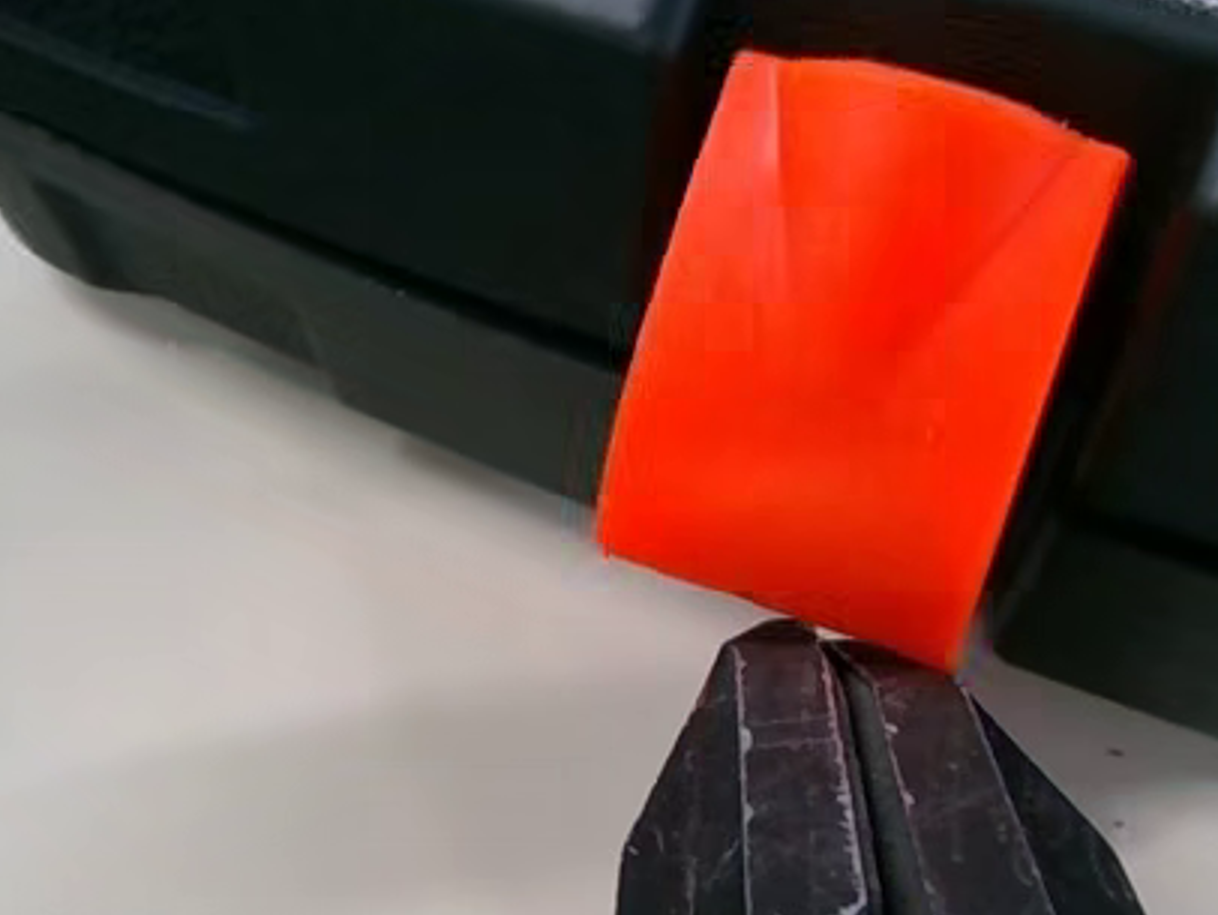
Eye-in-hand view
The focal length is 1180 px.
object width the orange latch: 2.8 cm
